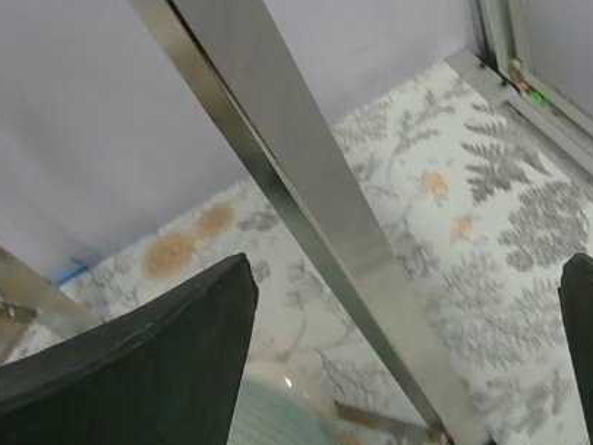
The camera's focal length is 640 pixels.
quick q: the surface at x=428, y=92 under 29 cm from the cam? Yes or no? no
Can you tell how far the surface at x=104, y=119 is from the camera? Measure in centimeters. 43 cm
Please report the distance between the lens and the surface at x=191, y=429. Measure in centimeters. 11 cm
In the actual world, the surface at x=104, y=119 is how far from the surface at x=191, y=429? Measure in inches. 14 in
